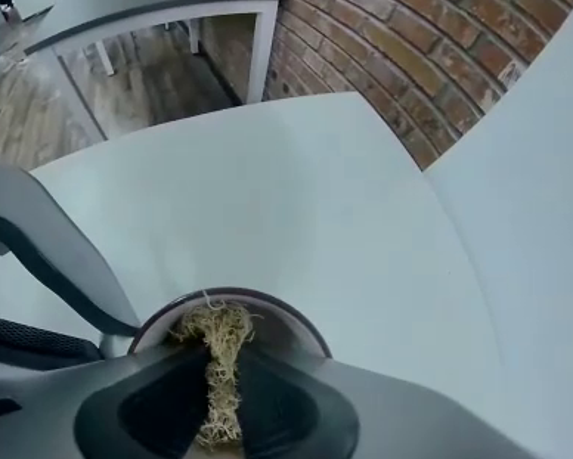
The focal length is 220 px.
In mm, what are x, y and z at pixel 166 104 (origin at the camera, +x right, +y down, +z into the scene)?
(-689, -777, 1102)

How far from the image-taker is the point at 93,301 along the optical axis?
0.061 m

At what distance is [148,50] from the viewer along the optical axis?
1.264 metres

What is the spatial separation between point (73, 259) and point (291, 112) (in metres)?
0.263

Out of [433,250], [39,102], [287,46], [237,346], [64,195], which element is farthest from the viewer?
[39,102]

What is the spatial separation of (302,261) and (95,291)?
15.0 centimetres

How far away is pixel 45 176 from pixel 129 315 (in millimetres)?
224

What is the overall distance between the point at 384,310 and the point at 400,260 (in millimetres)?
52

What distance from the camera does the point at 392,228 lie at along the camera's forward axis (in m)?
0.225

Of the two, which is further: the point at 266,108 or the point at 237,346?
the point at 266,108

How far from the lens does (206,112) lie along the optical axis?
114.2cm

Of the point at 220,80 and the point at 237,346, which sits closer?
the point at 237,346

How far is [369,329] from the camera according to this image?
18.2 centimetres

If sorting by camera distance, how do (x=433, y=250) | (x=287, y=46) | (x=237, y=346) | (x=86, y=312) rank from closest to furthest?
(x=86, y=312) → (x=237, y=346) → (x=433, y=250) → (x=287, y=46)

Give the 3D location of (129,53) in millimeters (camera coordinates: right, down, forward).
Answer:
(-1170, -1461, 1214)

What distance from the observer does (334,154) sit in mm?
242

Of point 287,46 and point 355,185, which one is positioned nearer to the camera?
point 355,185

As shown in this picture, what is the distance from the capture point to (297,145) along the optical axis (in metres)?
0.234

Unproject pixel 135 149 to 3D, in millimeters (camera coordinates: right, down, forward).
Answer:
(-150, -84, 183)

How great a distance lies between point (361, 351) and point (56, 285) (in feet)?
0.674

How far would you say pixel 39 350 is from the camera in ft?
0.146

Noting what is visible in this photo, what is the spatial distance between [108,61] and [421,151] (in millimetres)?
1913

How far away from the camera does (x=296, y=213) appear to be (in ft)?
0.664
